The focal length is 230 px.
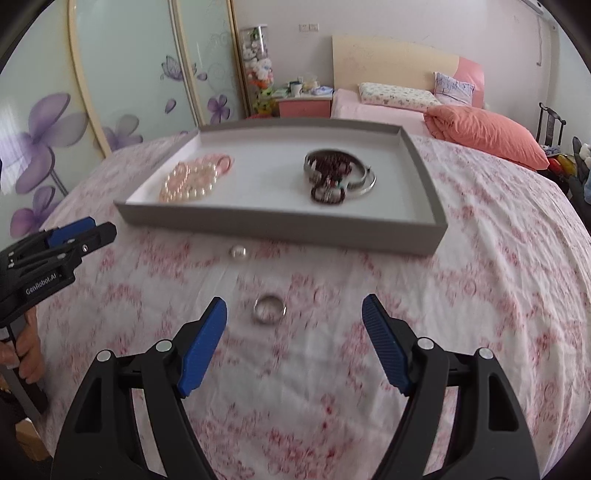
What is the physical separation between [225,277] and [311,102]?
188.3 cm

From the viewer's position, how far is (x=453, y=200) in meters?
0.206

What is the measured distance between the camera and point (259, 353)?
126 mm

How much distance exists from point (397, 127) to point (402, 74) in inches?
76.59

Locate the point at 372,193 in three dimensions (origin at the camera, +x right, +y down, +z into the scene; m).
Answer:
(0.078, -0.046, 0.217)

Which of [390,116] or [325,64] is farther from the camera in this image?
[325,64]

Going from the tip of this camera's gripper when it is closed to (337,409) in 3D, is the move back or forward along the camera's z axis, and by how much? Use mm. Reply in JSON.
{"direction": "back", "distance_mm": 30}

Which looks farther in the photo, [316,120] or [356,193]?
[316,120]

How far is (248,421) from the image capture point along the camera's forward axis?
0.096m

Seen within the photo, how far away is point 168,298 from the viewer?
0.156m

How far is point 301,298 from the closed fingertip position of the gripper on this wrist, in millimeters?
22

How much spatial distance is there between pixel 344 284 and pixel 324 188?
0.102 m

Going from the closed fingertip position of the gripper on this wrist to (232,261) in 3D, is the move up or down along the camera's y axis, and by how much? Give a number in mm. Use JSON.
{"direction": "up", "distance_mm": 19}

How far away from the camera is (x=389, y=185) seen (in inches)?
8.85

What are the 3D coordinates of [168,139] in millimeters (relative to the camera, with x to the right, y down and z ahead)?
(-286, -228, 424)

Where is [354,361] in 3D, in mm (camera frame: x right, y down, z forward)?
(35, 72, 118)

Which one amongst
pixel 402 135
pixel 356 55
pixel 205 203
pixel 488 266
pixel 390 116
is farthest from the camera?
pixel 356 55

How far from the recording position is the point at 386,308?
0.454ft

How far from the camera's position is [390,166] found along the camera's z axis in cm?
25.1

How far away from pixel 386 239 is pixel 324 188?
0.286 ft

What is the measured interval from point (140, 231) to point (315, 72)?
2179 mm

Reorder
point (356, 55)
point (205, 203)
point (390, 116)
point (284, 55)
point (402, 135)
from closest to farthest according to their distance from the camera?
point (205, 203)
point (402, 135)
point (390, 116)
point (356, 55)
point (284, 55)

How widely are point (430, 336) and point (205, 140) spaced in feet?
1.320

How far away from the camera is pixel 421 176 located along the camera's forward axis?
7.83 inches

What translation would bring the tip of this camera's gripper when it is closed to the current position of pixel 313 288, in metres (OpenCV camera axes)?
(0.012, -0.003, 0.025)

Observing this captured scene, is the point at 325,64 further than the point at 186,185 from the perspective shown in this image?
Yes

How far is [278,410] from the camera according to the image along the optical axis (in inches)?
3.98
